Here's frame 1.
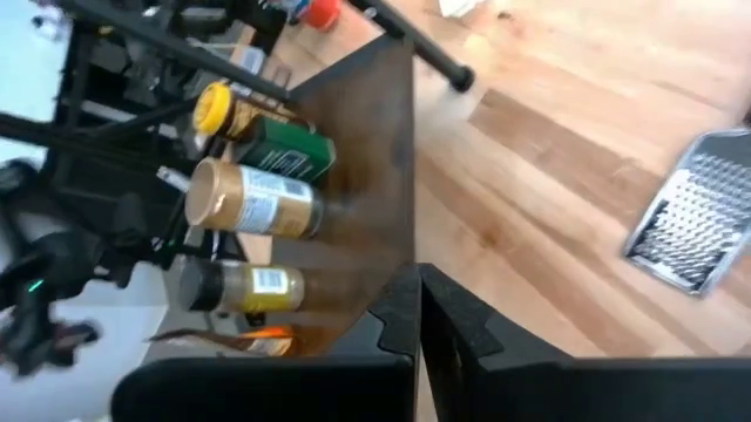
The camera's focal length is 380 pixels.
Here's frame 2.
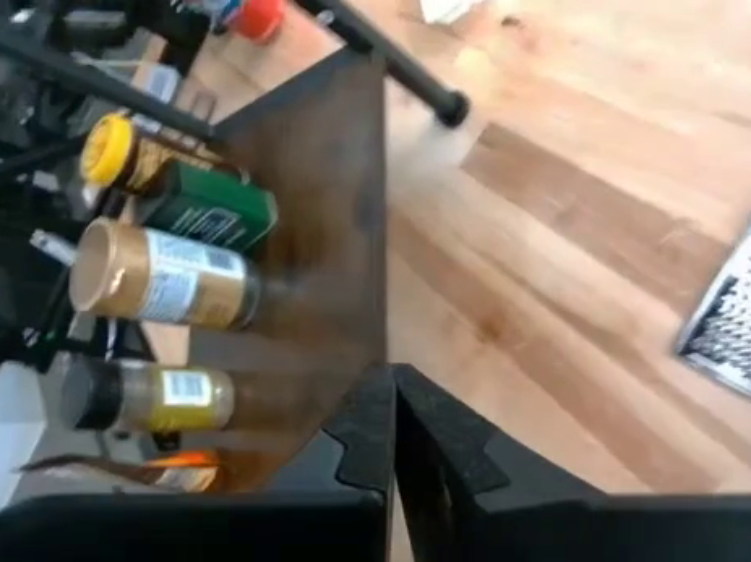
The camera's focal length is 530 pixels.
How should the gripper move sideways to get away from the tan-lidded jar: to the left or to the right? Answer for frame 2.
Right
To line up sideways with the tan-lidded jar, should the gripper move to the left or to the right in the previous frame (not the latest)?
Left
